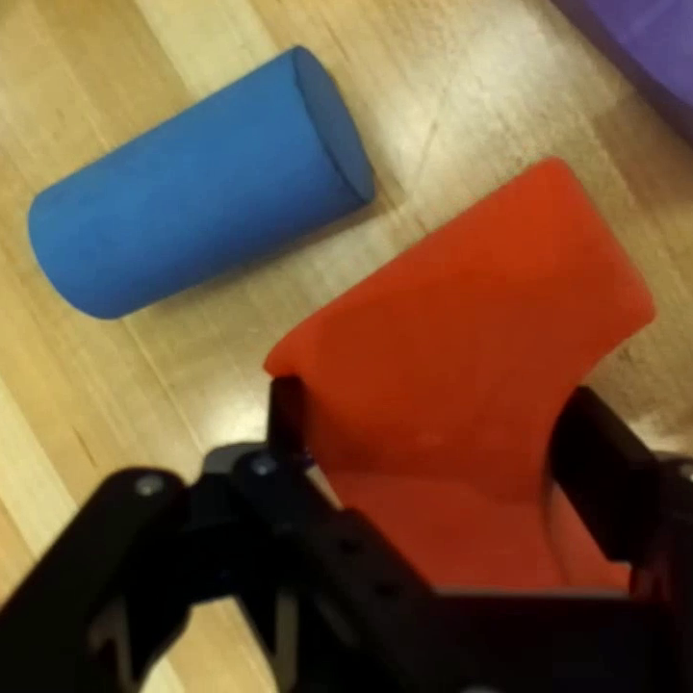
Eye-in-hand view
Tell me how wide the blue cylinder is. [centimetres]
My estimate is 3.8 cm.
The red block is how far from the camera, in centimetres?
It's 14.6 cm away.
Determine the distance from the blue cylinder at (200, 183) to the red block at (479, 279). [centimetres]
6.3 cm or so.
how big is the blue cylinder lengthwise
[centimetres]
Roughly 8.2 cm.
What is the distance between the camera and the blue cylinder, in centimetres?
Estimated at 15.4 cm.
